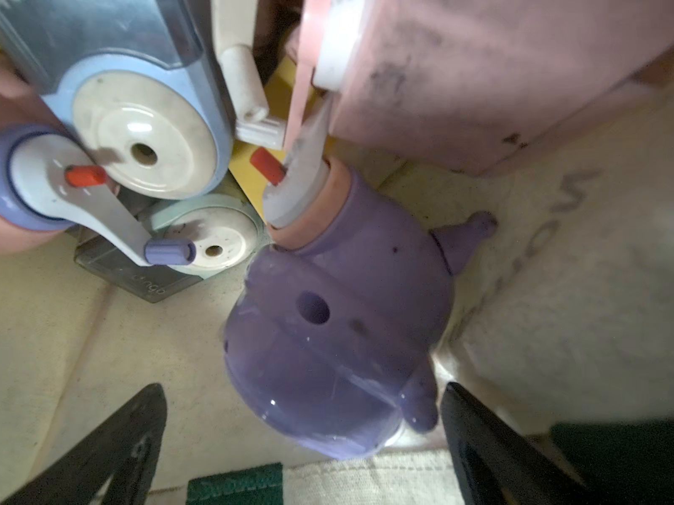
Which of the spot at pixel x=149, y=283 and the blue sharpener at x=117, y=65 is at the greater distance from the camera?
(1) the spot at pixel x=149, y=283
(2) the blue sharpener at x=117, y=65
(1) the spot at pixel x=149, y=283

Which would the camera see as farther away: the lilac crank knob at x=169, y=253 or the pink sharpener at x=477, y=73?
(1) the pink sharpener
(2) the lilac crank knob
(2) the lilac crank knob

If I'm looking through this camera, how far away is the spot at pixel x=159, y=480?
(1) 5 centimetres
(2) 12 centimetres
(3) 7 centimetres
(2) 12 centimetres

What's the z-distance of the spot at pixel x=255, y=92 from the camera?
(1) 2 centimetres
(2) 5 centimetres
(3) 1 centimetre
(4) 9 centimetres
(4) 9 centimetres

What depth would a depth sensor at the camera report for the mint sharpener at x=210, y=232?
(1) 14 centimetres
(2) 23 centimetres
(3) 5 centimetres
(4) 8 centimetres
(1) 14 centimetres

